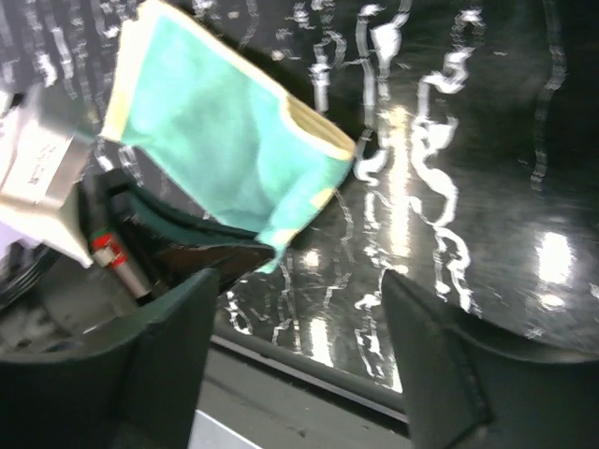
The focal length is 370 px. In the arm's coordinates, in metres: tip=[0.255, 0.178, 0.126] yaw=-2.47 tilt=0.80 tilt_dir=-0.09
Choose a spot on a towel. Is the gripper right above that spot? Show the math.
Towel: at (258, 159)
Where the gripper would land: (407, 208)
Offset right in the image ≈ -0.111 m
Offset up in the image ≈ 0.023 m
Image right, in the arm's axes = (cos(yaw), sin(yaw)) = (cos(-2.47), sin(-2.47)) = (-0.783, -0.622)
Image up, in the arm's axes = (-sin(yaw), cos(yaw)) = (0.622, -0.783)
Move = offset right × image right + offset up × image up = -0.111 × (-0.783, -0.622) + 0.023 × (0.622, -0.783) = (0.101, 0.051) m
Goal = tip + move = (0.255, 0.178) + (0.101, 0.051) = (0.356, 0.229) m
Distance to move = √(0.101² + 0.051²) = 0.113 m
Lined up (within 0.02 m)? 0.113 ≥ 0.02, so no
